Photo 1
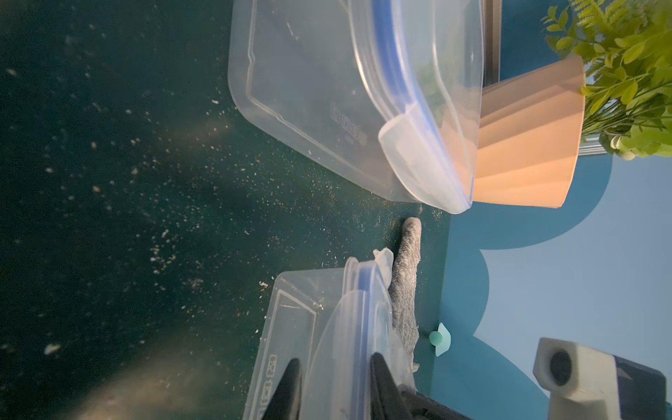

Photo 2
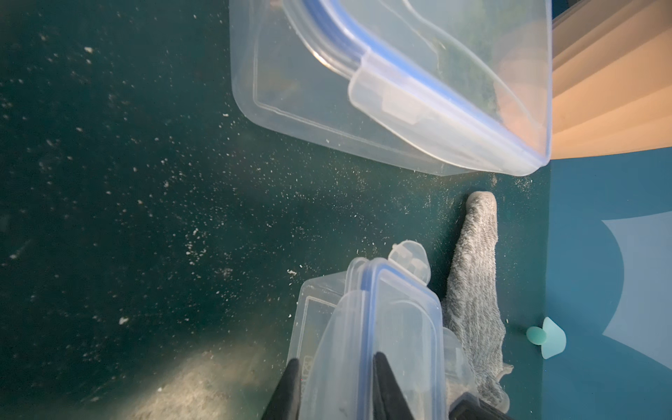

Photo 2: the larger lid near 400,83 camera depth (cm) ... 7.7
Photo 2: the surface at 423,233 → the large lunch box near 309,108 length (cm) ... 13.9
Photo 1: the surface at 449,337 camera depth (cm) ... 57.4
